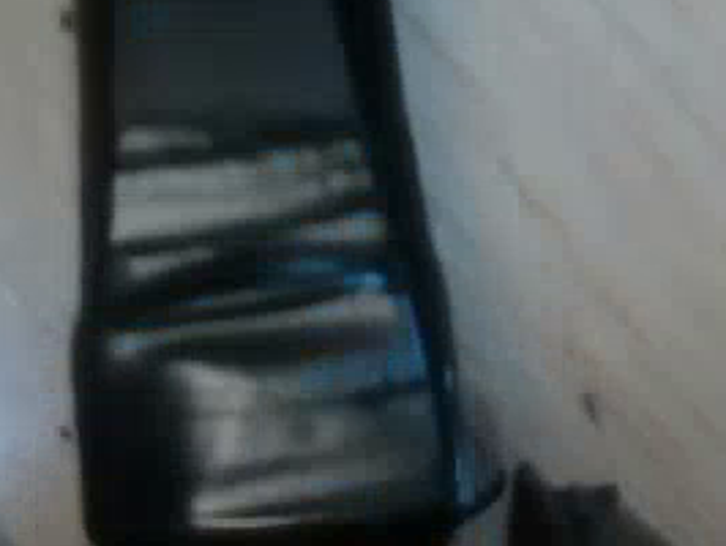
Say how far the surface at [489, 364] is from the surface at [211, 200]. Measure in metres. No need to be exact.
0.04 m.

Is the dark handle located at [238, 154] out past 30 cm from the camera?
No.

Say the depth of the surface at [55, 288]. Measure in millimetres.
130 mm.

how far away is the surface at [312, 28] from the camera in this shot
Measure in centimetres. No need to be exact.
11 cm.

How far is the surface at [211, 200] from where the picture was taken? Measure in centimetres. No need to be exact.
10 cm.

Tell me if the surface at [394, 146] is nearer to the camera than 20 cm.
Yes.

